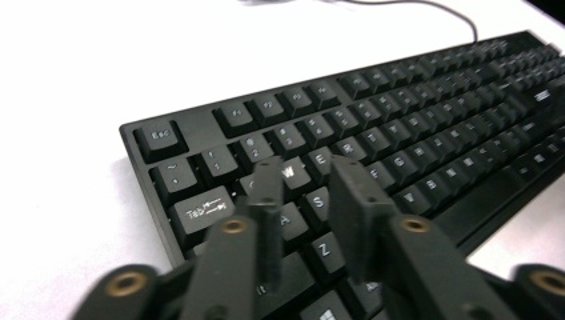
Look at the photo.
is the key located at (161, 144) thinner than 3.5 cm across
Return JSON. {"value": true}
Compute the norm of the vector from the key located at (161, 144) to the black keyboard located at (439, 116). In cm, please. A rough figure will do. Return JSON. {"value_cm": 17}
